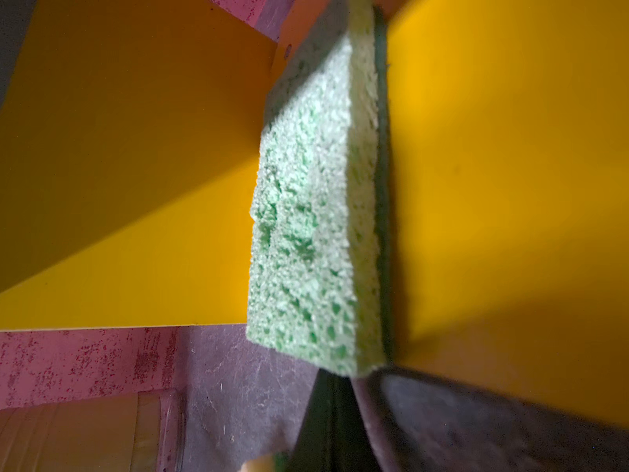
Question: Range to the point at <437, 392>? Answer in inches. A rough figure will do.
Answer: Roughly 3 inches from the viewpoint.

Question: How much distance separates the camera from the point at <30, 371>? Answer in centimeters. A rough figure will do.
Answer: 38 centimeters, roughly.

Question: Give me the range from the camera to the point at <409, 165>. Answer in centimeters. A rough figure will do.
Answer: The camera is 8 centimeters from the point at <409, 165>.

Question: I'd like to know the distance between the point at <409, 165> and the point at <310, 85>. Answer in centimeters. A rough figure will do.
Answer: I get 5 centimeters.

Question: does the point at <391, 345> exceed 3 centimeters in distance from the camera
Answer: Yes.

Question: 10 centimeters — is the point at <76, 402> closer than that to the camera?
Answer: No.

